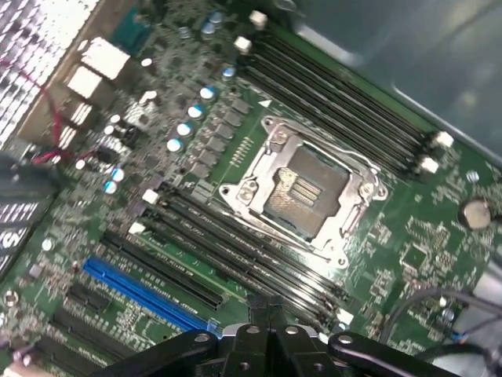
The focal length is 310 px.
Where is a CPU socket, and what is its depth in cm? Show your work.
Location: (306, 192)
Edge pixels: (278, 240), (329, 141)
Apparent size = sqrt((329 - 278)**2 + (240 - 141)**2) = 111 px
True size ~ 7.6 cm
Distance = focal length * true size / apparent size = 310 * 7.6 / 111 = 21.2 cm
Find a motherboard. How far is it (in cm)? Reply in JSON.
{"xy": [243, 168], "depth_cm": 21.3}
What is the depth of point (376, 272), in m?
0.217
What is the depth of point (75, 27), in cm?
16.9
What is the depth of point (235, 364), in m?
0.082
